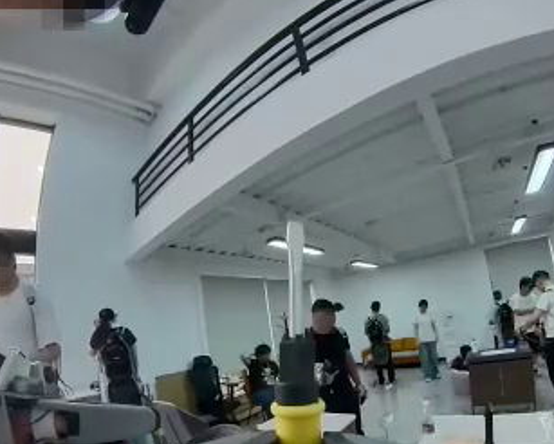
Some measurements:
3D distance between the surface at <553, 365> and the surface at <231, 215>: 4.27 metres.
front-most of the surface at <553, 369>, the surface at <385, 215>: The surface at <553, 369>.
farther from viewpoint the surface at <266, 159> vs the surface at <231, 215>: The surface at <231, 215>.
